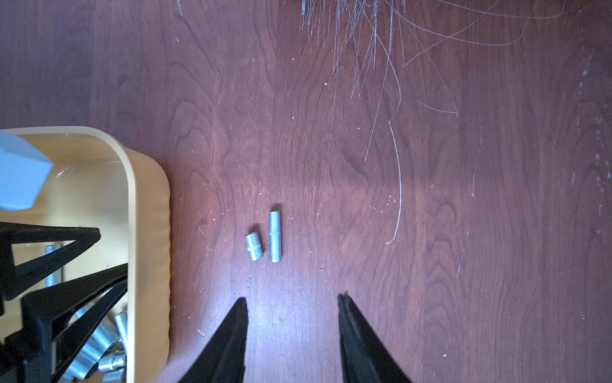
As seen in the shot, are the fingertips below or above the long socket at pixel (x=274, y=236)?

below

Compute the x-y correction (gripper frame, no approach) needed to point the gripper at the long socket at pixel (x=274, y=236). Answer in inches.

left by 0.9 in / down by 1.8 in

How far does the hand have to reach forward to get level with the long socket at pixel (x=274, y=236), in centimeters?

10.6 cm

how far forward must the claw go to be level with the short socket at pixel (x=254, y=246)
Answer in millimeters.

100 mm

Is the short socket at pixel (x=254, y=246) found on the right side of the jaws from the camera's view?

no

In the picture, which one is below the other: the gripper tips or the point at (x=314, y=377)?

the point at (x=314, y=377)

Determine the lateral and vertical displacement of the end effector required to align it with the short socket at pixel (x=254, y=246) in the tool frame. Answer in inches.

left by 1.7 in / down by 2.0 in

